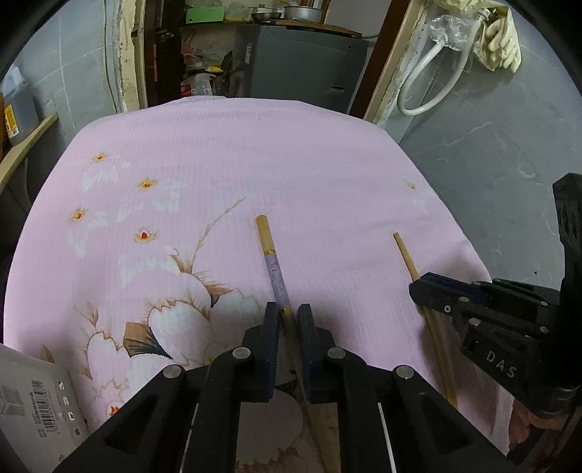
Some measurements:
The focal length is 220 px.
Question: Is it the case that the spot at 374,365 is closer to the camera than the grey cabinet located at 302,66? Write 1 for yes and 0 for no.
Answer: 1

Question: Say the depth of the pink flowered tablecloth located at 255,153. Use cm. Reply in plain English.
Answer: The camera is separated from the pink flowered tablecloth located at 255,153 by 18.6 centimeters.

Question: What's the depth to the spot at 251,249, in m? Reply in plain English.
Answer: From the lens, the spot at 251,249 is about 0.141 meters away.

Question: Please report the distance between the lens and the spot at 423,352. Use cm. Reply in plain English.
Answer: Seen from the camera, the spot at 423,352 lies at a depth of 12.6 centimeters.

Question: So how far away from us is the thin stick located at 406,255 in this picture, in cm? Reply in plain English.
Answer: Measured from the camera, the thin stick located at 406,255 is 16.7 centimeters away.

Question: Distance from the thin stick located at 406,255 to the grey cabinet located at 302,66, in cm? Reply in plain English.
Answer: The direct distance between the grey cabinet located at 302,66 and the thin stick located at 406,255 works out to 90.1 centimeters.

